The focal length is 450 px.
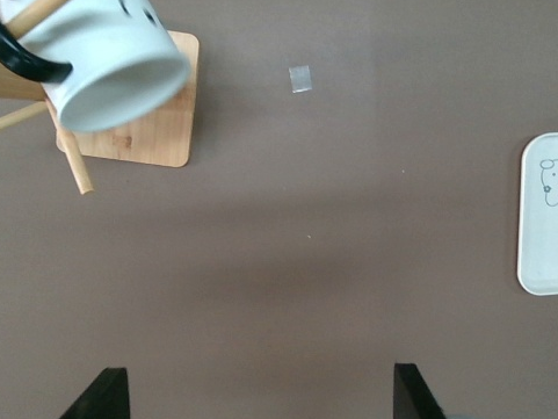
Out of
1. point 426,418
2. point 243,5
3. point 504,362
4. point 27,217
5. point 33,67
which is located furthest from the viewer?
point 504,362

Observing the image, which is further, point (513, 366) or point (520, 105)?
point (513, 366)

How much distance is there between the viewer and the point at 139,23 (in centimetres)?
27.8

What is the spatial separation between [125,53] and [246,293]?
0.393m

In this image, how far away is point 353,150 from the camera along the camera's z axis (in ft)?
1.856

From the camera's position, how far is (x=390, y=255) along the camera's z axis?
1.945ft

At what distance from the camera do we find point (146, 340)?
612mm

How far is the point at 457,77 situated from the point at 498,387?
43.8cm

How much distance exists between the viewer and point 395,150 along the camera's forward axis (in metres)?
0.566

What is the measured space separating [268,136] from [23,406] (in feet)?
1.647

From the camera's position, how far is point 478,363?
626mm

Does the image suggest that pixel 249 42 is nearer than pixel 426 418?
No

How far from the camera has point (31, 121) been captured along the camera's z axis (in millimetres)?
554

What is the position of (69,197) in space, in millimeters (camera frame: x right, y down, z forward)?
(-265, -15, 573)

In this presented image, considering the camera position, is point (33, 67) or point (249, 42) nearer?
point (33, 67)

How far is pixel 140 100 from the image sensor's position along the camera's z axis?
1.149 ft

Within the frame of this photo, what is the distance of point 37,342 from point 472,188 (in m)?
0.613

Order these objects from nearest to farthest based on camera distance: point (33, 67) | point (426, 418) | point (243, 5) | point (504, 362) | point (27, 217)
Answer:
point (426, 418)
point (33, 67)
point (243, 5)
point (27, 217)
point (504, 362)

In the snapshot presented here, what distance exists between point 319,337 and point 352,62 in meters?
0.363

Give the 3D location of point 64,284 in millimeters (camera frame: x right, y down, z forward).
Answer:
(-281, 99, 595)

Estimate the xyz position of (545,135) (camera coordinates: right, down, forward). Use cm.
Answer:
(34.1, -9.5, 56.0)

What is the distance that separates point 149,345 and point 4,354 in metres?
0.195

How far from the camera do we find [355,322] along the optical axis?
610mm
